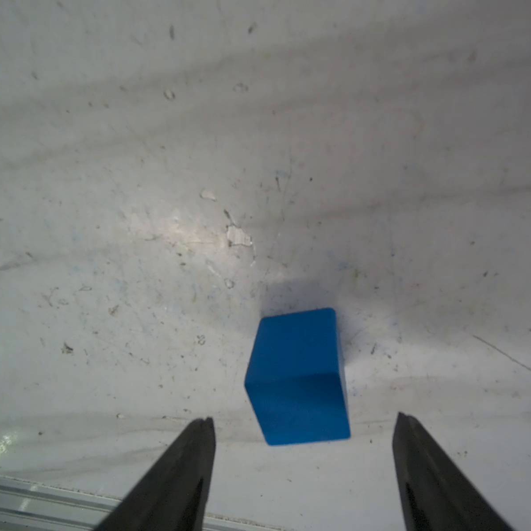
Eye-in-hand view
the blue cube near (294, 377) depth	8.9 centimeters
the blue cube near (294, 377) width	3.0 centimeters
